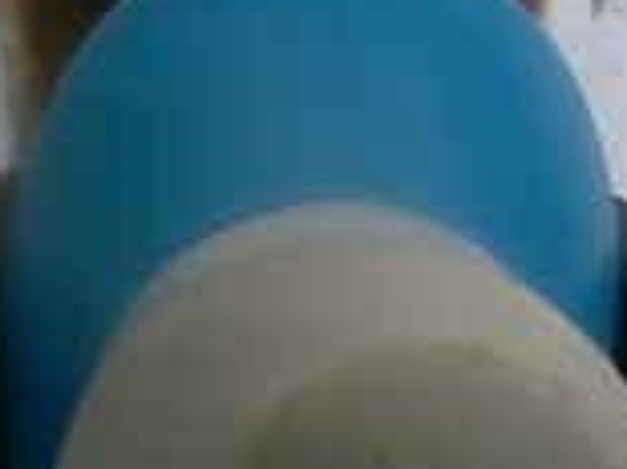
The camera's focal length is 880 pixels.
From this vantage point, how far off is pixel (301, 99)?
~7.3 centimeters

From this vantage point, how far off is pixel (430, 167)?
~7.4 centimeters

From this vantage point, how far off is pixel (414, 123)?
~7.5 centimeters

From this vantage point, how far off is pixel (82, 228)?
~7.5 centimeters

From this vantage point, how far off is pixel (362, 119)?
~7.4 centimeters

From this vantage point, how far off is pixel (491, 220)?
~7.6 centimeters

